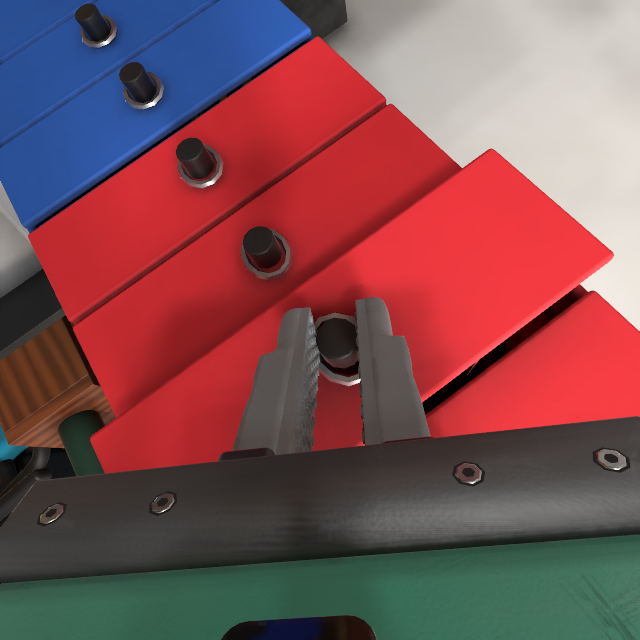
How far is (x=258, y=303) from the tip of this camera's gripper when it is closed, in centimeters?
6.4

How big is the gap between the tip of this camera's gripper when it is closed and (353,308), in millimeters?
16

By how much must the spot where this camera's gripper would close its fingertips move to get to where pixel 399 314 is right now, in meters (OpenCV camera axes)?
(0.025, -0.004, 0.009)

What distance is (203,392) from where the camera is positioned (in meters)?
0.177

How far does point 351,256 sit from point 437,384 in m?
0.063

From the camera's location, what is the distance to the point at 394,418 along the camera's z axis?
9.9cm

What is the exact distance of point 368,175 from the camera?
0.228 m

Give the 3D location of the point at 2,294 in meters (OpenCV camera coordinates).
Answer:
(-0.403, -0.032, 0.557)

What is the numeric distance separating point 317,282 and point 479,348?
6.9 centimetres

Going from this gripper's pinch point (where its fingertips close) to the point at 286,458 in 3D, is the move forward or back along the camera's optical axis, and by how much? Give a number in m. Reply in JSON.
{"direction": "back", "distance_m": 0.087}

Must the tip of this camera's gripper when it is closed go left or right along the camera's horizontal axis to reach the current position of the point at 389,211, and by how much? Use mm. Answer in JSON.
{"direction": "right", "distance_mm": 28}

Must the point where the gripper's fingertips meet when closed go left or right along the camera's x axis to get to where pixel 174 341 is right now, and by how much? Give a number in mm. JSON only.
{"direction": "left", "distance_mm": 78}

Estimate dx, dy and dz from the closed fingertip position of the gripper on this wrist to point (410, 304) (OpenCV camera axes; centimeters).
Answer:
(3.0, -0.8, 0.9)

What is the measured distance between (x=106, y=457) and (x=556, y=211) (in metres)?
0.205

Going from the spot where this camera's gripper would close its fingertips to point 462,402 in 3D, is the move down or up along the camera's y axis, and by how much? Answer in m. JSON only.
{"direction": "down", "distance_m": 0.033}

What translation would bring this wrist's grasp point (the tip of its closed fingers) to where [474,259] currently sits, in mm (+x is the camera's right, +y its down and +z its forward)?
(55, -26, 11)

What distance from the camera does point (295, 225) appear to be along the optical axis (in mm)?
226

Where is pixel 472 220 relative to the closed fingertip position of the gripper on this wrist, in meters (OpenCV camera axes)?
(0.056, -0.043, 0.016)

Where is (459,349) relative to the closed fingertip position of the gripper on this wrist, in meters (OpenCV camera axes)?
(0.046, 0.009, 0.001)

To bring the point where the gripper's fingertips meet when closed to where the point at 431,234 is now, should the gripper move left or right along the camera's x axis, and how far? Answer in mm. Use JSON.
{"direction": "right", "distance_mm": 40}
